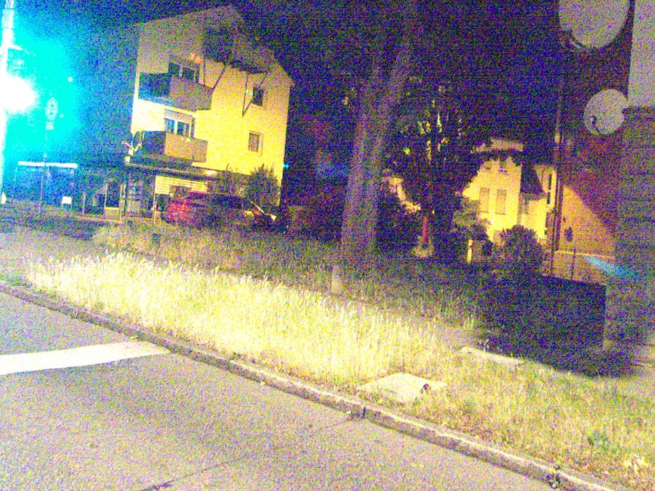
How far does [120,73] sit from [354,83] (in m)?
13.6

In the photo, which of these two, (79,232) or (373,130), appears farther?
(79,232)

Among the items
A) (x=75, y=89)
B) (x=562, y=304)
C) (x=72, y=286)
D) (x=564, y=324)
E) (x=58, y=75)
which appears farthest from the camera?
(x=58, y=75)

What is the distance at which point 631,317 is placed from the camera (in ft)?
22.3

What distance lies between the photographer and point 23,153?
36.2 m

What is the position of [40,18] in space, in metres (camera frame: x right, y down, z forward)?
(-16.56, -12.75, 37.09)

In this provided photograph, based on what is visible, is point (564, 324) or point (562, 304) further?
point (562, 304)

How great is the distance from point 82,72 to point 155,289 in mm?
28738

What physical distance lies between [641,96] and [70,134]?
31892 millimetres

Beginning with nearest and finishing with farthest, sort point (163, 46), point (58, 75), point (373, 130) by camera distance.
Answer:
point (373, 130) < point (163, 46) < point (58, 75)

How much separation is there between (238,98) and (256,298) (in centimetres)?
2895

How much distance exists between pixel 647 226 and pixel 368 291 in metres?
4.60

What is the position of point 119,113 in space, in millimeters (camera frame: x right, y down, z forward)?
(-10054, -6232, 30954)

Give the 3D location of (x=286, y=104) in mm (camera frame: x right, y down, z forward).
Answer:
(-2537, -8562, 38488)

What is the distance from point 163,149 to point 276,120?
31.2 feet

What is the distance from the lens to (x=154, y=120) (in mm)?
31258

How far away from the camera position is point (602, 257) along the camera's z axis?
62.8 ft

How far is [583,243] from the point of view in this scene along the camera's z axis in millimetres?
20185

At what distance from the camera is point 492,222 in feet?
134

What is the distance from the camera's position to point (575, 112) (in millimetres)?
20979

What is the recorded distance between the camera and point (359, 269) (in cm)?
1173

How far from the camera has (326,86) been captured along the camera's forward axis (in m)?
22.4

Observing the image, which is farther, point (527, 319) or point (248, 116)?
point (248, 116)
